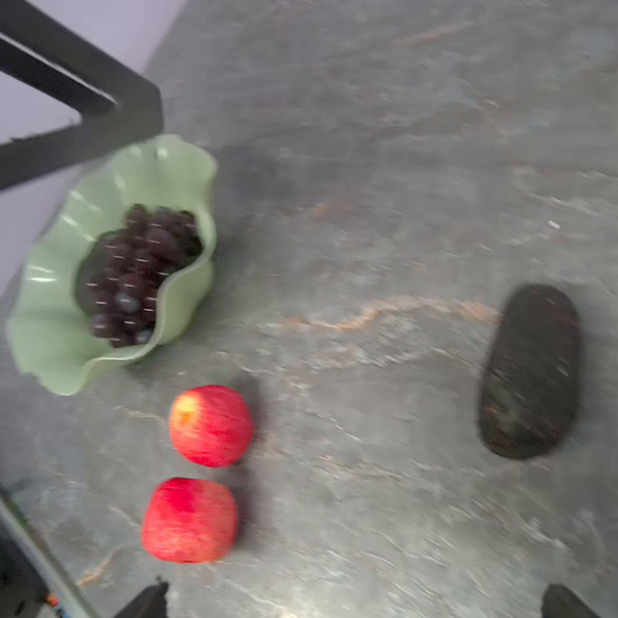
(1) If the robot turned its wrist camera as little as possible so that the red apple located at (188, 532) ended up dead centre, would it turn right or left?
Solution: Left.
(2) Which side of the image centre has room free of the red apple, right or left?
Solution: Right.
